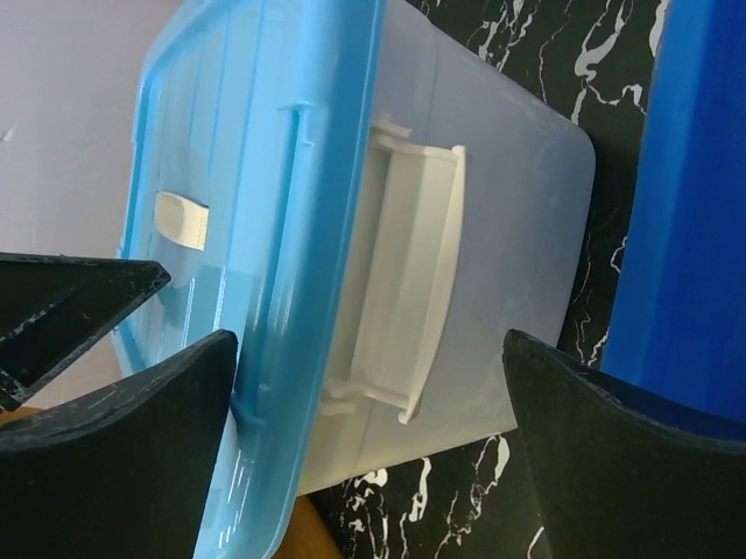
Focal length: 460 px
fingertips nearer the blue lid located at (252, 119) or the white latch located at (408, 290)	white latch
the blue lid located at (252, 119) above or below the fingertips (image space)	above
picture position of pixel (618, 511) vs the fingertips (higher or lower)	lower
